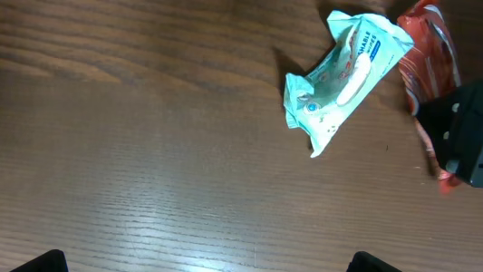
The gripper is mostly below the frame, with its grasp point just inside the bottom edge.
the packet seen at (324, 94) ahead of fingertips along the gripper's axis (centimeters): 17
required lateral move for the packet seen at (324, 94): right
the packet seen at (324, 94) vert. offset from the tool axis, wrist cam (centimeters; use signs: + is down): -2
